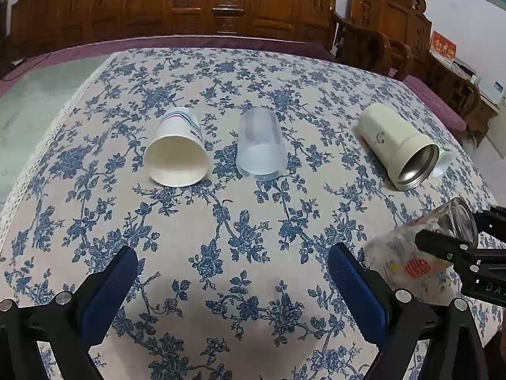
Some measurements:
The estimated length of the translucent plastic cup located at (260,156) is 9.3 cm.
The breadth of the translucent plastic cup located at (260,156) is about 5.5 cm.
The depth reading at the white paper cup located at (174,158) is 24.9 cm.
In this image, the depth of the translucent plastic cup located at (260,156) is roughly 27.7 cm.
